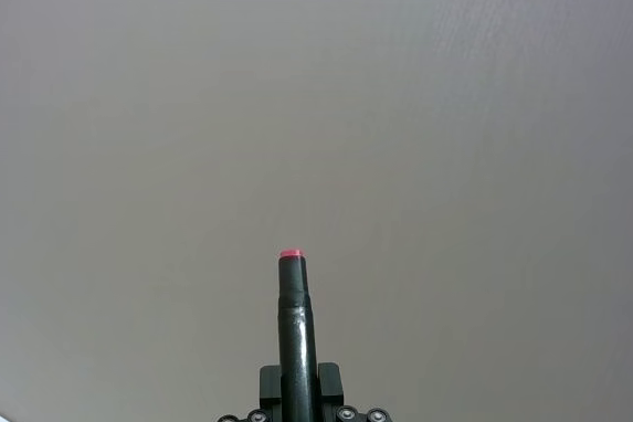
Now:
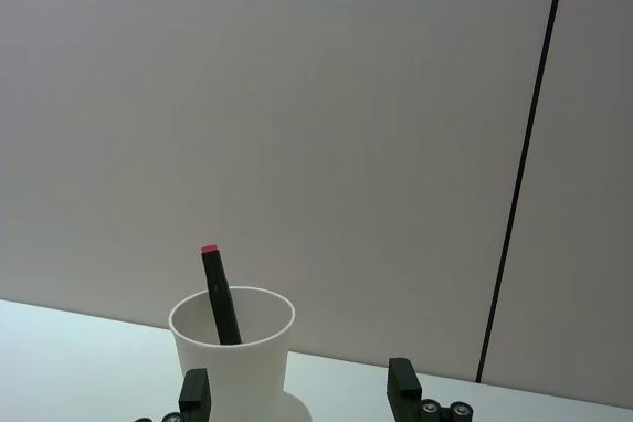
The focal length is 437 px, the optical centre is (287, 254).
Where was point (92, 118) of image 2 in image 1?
[156, 189]
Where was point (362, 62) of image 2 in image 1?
[569, 233]
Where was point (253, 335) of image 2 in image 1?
out of view
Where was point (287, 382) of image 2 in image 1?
out of view
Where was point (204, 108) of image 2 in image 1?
[312, 223]
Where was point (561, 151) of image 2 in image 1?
out of view
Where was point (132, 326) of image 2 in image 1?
out of view
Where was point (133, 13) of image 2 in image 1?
[260, 85]
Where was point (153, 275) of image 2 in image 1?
[150, 417]
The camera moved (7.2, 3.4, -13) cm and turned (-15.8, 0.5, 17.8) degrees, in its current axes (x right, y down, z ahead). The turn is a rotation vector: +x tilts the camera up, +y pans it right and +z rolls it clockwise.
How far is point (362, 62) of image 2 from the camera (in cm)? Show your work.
In image 1: (569, 233)
Lens distortion: small
Without the rotation = (569, 233) rotated by (15.8, -0.5, -17.8) degrees = (546, 16)
Shift in x = 546 - 362 = 184 px
Pixels from centre = 546 - 287 = 259 px
Depth = (focal length · move right - pixels from centre · move ahead) / shift = (437 · 7.2 - 259 · (-13)) / 184 = (3146.4 - (-3367)) / 184 = 6513.4 / 184 = 35.4 cm
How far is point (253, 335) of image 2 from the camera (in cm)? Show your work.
In image 1: out of view, so can't triangulate
Depth ≈ 34.3 cm
